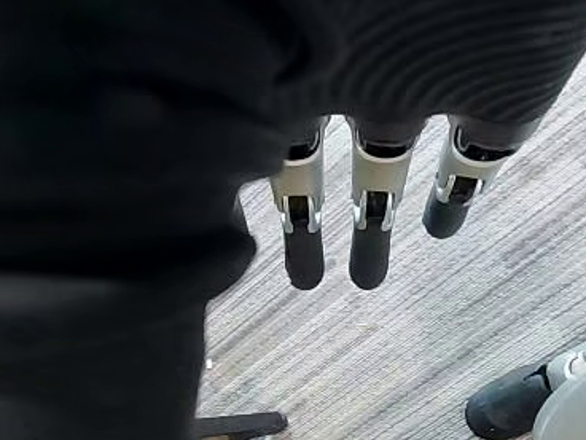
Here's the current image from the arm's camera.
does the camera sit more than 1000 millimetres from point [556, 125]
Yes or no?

No.

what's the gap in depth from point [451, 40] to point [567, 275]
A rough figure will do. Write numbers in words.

Four hundred twelve millimetres.

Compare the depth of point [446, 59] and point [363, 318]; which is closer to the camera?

Point [446, 59].

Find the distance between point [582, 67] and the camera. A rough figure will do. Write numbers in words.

Five hundred thirty-eight millimetres.

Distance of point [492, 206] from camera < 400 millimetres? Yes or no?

No.

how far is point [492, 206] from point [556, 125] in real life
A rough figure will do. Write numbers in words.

One hundred twelve millimetres.

